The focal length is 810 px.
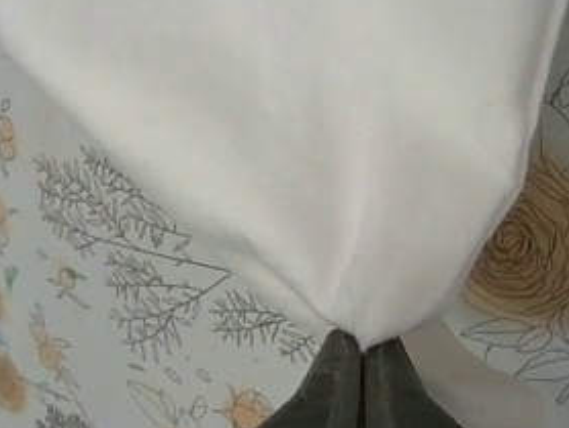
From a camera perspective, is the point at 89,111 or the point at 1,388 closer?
the point at 89,111

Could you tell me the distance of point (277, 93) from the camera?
16.6 centimetres

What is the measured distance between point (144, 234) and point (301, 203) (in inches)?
4.90

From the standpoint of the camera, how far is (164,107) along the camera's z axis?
17.5cm

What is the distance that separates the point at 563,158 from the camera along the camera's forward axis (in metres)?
0.176

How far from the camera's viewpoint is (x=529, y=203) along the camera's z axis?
0.184m

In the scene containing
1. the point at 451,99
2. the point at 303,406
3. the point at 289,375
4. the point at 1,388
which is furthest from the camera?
the point at 1,388

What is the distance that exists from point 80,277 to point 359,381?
0.668 feet

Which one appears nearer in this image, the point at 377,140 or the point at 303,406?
the point at 303,406

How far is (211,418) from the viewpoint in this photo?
278 mm

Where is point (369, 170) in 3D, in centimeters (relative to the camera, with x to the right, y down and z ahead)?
(1.6, -0.8, 15.2)

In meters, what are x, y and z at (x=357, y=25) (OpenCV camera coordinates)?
(0.015, -0.037, 0.161)

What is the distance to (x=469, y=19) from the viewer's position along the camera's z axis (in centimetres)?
15.0

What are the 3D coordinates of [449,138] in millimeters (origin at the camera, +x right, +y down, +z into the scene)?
(31, -14, 148)

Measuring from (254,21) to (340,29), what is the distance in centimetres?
1.9

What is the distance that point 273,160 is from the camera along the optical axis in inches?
6.45

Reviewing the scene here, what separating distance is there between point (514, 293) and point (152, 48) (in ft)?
0.334

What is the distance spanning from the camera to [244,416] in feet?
0.876

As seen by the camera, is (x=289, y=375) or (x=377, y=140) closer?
(x=377, y=140)

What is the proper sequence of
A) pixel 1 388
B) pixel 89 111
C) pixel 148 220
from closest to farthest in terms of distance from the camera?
pixel 89 111 → pixel 148 220 → pixel 1 388

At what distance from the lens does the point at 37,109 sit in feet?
0.946

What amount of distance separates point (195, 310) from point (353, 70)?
0.427ft

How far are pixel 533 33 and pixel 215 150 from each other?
2.65 inches
